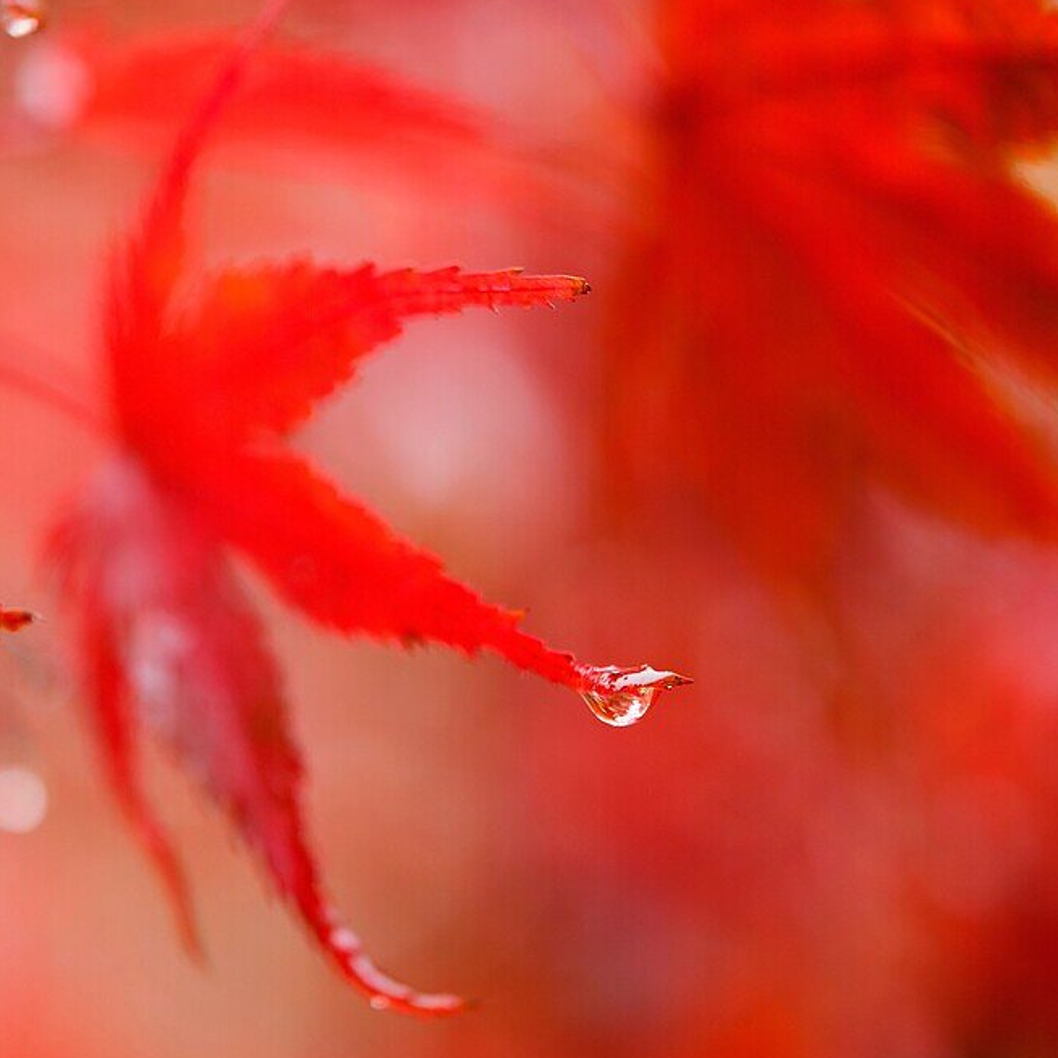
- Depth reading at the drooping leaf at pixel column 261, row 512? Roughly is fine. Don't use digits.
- four inches
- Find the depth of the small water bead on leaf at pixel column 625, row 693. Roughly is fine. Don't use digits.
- three inches
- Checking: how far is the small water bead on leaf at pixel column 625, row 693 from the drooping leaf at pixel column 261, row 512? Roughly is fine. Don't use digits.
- one inch
